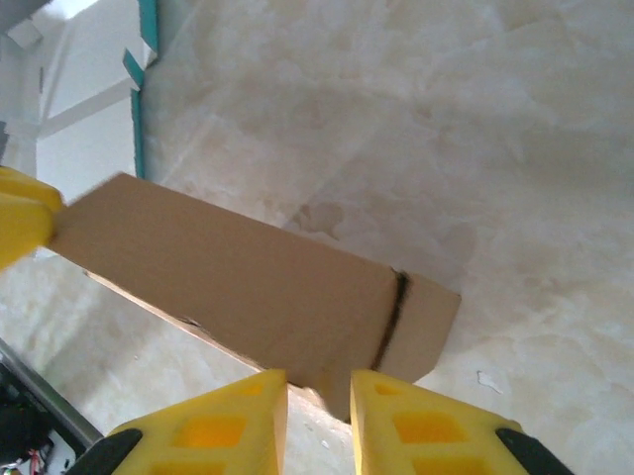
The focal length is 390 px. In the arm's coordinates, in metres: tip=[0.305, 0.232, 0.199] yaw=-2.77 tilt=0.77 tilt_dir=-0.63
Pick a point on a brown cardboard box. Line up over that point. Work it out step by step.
Brown cardboard box: at (289, 302)
Where the gripper would land: (391, 361)
Offset right in the image ≈ -0.022 m
Offset up in the image ≈ 0.021 m
Image right, in the arm's axes = (cos(yaw), sin(yaw)) = (cos(-2.77), sin(-2.77)) = (-0.932, -0.363)
Image up, in the arm's axes = (-sin(yaw), cos(yaw)) = (0.363, -0.932)
Move = offset right × image right + offset up × image up = -0.022 × (-0.932, -0.363) + 0.021 × (0.363, -0.932) = (0.028, -0.012) m
New position = tip + move = (0.305, 0.232) + (0.028, -0.012) = (0.333, 0.220) m
Distance to move = √(0.028² + (-0.012)²) = 0.030 m
Lined up before the move (within 0.02 m)? 0.030 ≥ 0.02, so no
